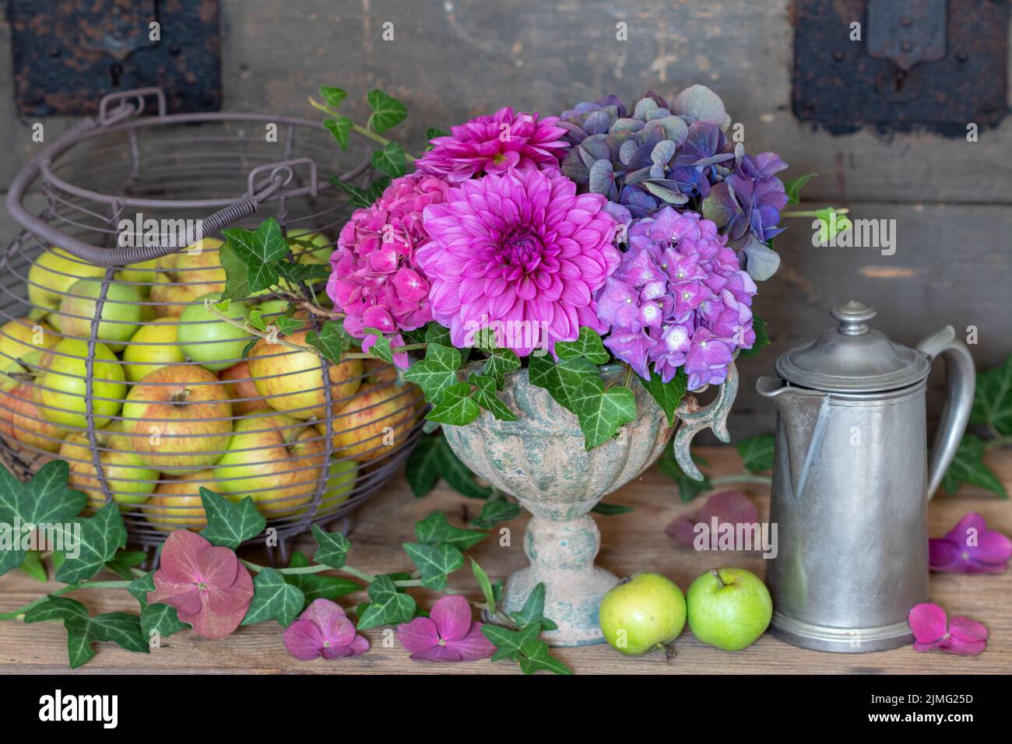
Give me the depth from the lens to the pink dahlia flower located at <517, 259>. 705 mm
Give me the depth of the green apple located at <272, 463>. 835 mm
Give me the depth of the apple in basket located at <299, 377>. 827 mm
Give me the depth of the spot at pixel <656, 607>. 784 mm
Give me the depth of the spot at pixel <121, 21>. 963 mm
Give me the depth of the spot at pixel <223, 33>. 972 mm
